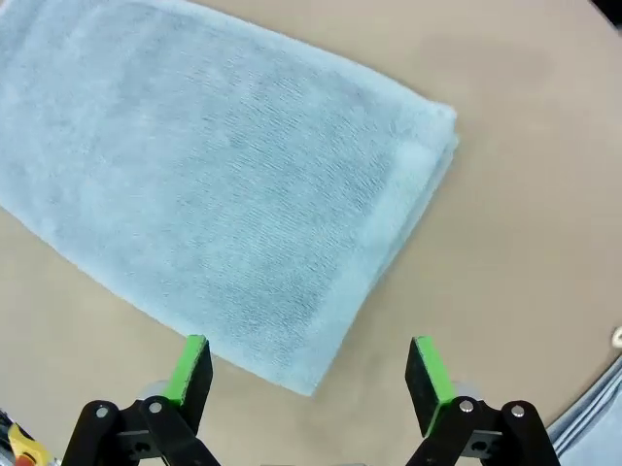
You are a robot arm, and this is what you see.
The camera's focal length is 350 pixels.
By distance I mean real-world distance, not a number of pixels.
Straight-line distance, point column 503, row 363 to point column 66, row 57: 347 mm.
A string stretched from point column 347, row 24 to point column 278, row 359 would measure 191 mm.
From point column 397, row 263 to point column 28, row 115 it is 262 mm.
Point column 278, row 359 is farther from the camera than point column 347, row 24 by 40 mm.
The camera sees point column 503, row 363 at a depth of 193 mm.
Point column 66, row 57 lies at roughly 167 mm from the camera.
